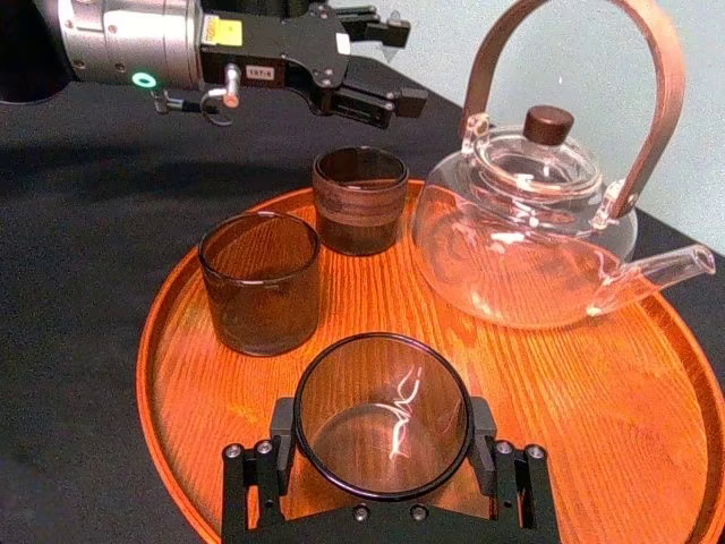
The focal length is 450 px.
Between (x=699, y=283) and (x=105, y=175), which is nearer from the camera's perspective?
(x=699, y=283)

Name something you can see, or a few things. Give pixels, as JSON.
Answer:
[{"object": "glass", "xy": [384, 414]}]

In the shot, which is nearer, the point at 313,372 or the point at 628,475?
the point at 313,372

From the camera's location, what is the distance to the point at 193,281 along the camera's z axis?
0.30 meters

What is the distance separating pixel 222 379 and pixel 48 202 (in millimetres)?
267

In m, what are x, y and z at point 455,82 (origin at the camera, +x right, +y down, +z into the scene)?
(0.130, -0.281, 0.633)

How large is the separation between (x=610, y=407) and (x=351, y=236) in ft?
0.64

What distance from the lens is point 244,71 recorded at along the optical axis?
298mm

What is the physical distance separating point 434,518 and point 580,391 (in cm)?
17.1

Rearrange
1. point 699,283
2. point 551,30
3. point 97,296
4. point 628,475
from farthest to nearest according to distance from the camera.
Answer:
point 551,30
point 699,283
point 97,296
point 628,475

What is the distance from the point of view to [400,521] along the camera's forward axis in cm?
12.2

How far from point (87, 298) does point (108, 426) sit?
0.353 feet

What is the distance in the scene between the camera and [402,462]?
19.0 centimetres

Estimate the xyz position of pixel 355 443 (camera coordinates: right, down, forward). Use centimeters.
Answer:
(-0.4, 7.2, 19.5)

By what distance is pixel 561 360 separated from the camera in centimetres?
27.3

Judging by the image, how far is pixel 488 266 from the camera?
26.9 centimetres

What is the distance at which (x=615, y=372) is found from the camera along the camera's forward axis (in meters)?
0.27

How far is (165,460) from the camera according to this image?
202mm
